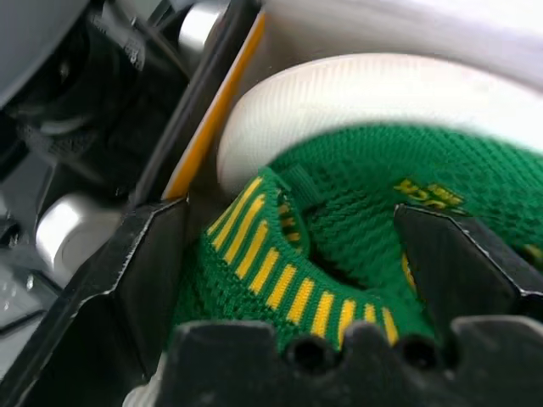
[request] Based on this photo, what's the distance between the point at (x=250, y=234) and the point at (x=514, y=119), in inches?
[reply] 2.7 inches
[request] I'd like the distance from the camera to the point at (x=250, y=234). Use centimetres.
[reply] 8.7 centimetres
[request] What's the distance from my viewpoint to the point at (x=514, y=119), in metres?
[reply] 0.076 metres
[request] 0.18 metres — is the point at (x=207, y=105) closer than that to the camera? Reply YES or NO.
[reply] YES
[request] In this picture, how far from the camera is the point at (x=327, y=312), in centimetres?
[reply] 8.0 centimetres
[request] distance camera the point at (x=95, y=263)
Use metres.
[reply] 0.064 metres
